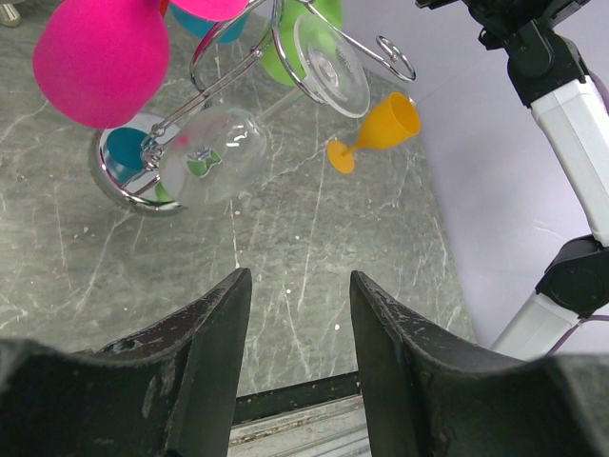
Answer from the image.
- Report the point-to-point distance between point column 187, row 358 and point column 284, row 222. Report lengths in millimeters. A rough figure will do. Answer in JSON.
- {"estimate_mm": 537}
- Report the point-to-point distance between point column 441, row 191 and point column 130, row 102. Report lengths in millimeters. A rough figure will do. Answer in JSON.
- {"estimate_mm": 877}
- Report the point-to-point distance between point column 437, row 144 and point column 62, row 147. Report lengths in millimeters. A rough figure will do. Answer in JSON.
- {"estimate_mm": 887}
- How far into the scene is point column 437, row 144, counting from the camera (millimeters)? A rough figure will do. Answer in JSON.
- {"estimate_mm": 1020}
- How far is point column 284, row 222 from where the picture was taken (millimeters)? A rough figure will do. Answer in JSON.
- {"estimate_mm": 611}
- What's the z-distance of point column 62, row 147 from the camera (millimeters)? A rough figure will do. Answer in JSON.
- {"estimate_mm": 436}
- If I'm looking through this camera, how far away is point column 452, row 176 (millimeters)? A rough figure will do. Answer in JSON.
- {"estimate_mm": 975}
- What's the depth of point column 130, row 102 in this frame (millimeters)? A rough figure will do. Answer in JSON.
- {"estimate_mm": 271}
